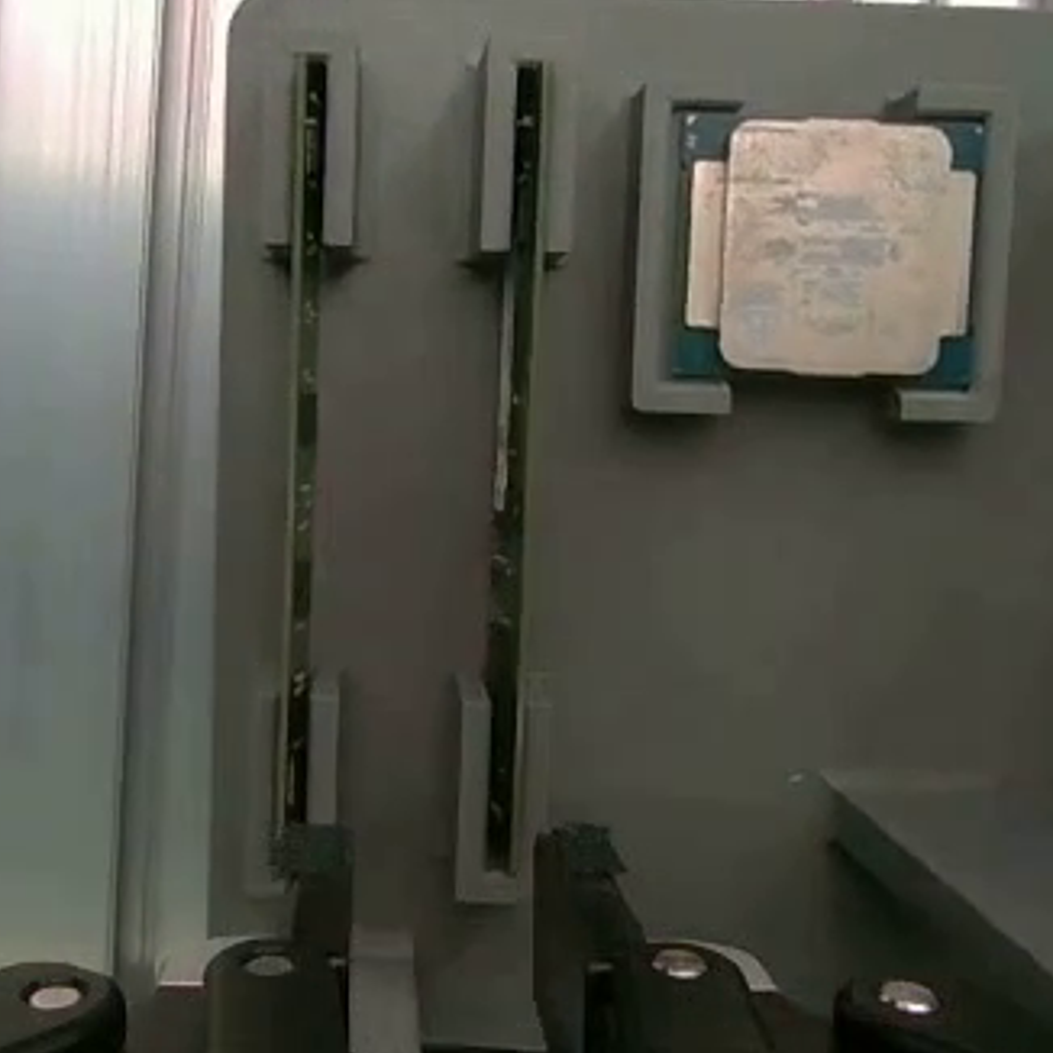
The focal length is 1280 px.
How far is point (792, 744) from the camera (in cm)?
23.7
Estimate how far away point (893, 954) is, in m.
0.240
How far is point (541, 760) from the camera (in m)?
0.220
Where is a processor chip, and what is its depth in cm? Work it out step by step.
Pixel: (838, 279)
Endpoints: (696, 243), (971, 252)
Apparent size = √((971 − 696)² + (252 − 243)²) = 275 px
Actual size ≈ 4.8 cm
Distance from the camera = focal length × actual size ÷ apparent size = 1280 × 4.8 ÷ 275 = 22.3 cm
